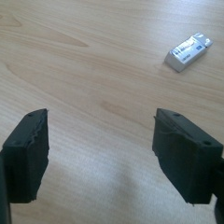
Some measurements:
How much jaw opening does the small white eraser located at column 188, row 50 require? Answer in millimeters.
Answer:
19 mm
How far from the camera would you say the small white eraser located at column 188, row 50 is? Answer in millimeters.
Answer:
173 mm
